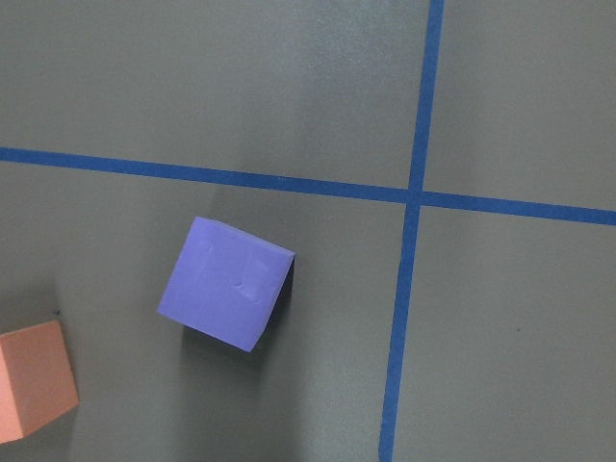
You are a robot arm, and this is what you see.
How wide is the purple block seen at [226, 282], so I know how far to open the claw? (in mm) About 63 millimetres, judging by the image.
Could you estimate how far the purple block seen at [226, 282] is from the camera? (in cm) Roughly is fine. The camera is 26 centimetres from the purple block seen at [226, 282].
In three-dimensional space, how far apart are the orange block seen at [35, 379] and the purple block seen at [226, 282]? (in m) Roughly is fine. Estimated: 0.15 metres.
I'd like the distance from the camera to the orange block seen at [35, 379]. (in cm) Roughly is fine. Depth: 29 centimetres.
